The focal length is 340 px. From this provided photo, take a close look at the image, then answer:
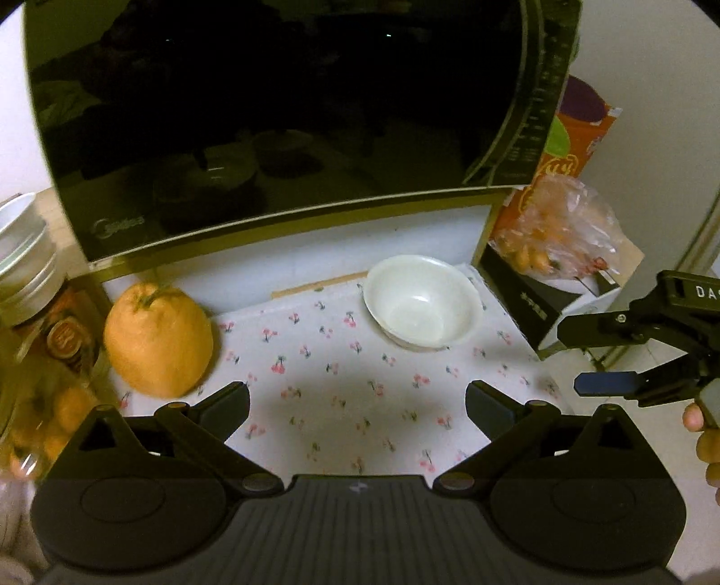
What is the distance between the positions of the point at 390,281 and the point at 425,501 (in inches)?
11.18

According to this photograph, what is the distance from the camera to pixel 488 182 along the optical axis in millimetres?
294

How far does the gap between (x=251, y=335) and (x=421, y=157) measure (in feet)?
0.711

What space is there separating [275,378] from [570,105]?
440mm

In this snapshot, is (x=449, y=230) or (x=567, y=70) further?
(x=449, y=230)

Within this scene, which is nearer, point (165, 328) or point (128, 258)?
point (165, 328)

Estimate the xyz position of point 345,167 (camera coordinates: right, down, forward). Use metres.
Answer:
(-0.008, -0.098, 0.226)

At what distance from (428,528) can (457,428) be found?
0.234 metres

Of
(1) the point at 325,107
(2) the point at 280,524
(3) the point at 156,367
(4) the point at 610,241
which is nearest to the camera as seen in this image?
(2) the point at 280,524

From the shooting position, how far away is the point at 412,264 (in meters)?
0.333

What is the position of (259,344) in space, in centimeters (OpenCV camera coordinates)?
(-8.9, 3.7, 29.6)

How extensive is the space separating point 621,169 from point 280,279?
0.662m

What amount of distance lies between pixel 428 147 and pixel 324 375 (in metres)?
0.207

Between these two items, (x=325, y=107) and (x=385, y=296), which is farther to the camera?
(x=385, y=296)

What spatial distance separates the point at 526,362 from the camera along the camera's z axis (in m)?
0.304

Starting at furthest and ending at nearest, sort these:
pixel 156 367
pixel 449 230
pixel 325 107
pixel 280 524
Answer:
pixel 449 230
pixel 156 367
pixel 325 107
pixel 280 524

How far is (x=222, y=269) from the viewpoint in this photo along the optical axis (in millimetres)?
298

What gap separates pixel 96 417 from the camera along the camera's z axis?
0.070 metres

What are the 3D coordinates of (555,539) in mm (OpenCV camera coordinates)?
(33, 39, 38)

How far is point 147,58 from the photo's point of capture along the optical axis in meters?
0.116

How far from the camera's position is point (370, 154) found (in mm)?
224

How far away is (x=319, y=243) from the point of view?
329 millimetres

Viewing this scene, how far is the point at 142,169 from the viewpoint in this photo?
0.535 feet
